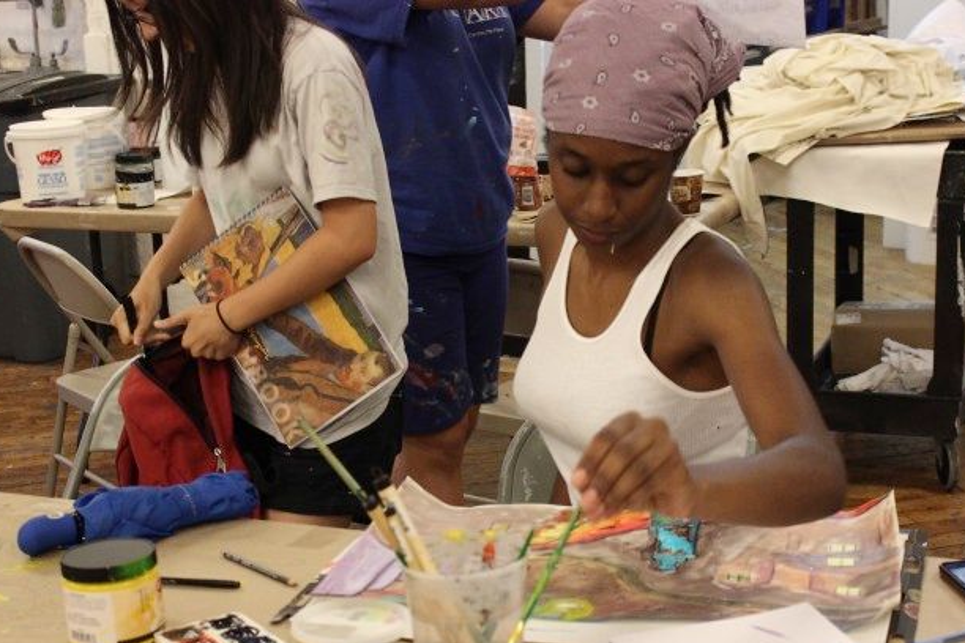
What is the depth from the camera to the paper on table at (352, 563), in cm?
322.9
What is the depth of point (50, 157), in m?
5.259
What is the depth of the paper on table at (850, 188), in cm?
504.7
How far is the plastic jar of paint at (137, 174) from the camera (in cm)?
514.9
